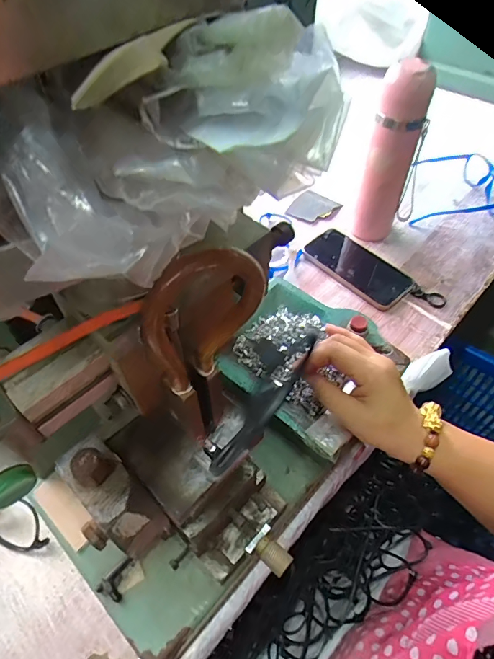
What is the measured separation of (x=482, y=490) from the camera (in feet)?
1.158

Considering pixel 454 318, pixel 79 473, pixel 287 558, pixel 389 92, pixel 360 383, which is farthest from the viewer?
pixel 454 318

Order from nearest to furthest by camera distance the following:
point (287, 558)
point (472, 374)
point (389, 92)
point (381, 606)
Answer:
point (287, 558)
point (381, 606)
point (389, 92)
point (472, 374)

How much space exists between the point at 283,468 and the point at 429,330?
0.289m

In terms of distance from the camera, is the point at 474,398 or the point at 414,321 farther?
the point at 474,398

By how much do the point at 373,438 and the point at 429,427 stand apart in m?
0.050

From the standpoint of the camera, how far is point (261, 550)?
323 mm

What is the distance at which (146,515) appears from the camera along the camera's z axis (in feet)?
0.789

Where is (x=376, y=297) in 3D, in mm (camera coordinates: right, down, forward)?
(185, -46, 588)

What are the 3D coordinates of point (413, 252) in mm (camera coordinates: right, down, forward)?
(259, -119, 638)

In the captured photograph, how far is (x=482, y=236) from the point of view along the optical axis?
669mm

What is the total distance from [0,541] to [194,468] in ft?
0.917

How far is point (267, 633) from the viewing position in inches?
17.94

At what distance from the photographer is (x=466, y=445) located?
1.204ft

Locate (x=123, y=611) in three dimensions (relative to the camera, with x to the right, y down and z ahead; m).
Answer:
(-0.100, 0.227, 0.331)

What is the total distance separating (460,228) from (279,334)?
417 mm

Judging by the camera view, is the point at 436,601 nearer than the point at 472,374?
Yes

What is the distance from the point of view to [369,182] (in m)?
0.592

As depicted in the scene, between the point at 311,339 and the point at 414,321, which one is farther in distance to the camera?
the point at 414,321

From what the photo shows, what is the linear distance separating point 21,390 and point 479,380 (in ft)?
3.399

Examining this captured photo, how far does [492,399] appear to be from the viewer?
986mm

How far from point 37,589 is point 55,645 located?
0.162 ft

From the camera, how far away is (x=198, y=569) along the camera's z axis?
1.145 ft
